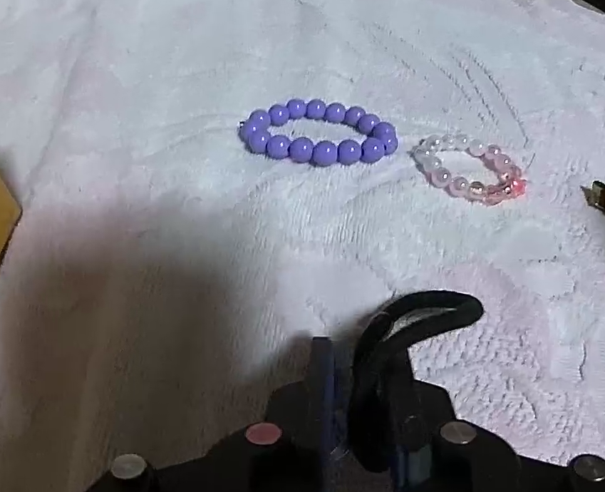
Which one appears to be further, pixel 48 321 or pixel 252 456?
pixel 48 321

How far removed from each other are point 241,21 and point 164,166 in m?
0.148

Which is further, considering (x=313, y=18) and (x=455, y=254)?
(x=313, y=18)

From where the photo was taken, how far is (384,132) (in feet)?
0.585

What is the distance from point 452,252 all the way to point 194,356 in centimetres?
9.5

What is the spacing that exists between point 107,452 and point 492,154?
19.3 centimetres

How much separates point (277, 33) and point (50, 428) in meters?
0.240

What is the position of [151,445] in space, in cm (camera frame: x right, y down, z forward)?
(-4.4, 5.6, 10.9)

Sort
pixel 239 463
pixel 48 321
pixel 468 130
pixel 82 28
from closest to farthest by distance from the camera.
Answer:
pixel 239 463, pixel 48 321, pixel 468 130, pixel 82 28

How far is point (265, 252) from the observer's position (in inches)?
5.81

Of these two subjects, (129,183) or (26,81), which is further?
(26,81)

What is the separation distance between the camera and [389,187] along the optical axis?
166 millimetres

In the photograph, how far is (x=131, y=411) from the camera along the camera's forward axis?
0.376 feet

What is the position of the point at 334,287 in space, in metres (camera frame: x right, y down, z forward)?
(0.010, 0.013, 0.141)

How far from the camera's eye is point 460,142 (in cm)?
18.8

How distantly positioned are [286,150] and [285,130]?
2.0 cm

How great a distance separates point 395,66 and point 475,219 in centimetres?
11.7

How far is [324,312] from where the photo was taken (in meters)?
0.136

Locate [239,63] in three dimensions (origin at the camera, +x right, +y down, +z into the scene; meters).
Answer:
(-0.037, -0.099, 0.225)

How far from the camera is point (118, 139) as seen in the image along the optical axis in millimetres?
181

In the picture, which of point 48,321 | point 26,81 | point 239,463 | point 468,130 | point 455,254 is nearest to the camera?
point 239,463

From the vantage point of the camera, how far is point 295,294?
13.9 centimetres

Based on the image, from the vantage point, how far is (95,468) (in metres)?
0.104
